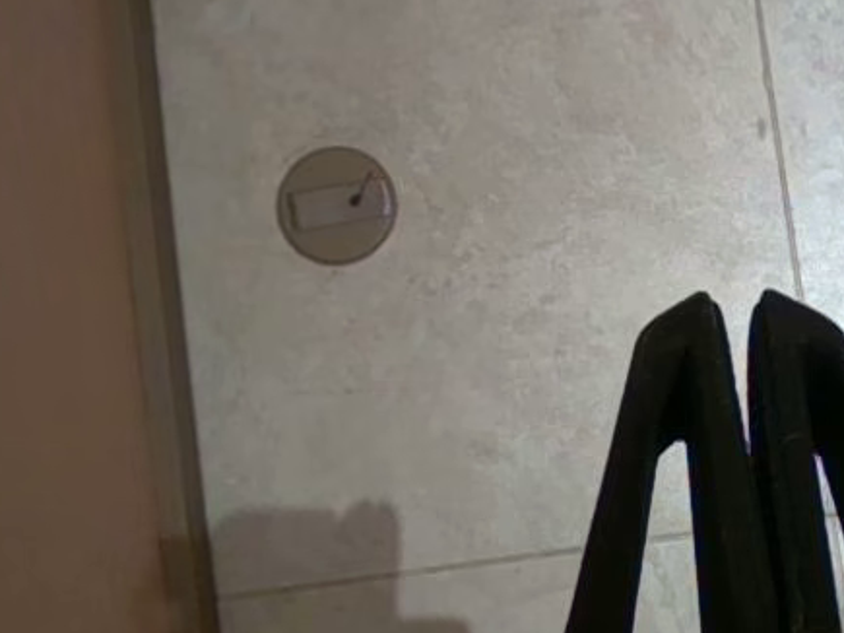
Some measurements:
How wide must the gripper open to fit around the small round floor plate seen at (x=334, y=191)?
2.3 inches
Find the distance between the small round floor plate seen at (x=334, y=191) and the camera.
24.8 inches
